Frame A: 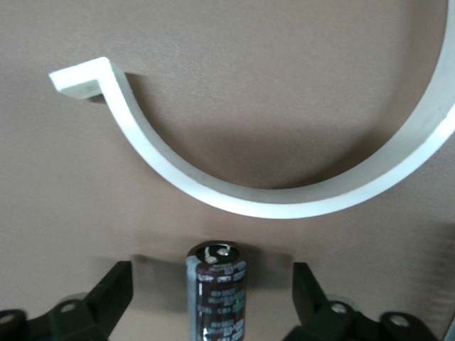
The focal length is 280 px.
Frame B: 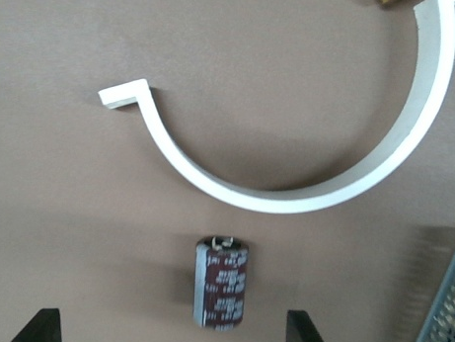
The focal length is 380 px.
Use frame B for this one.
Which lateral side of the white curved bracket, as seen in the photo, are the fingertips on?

left

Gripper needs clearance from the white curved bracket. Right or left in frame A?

left

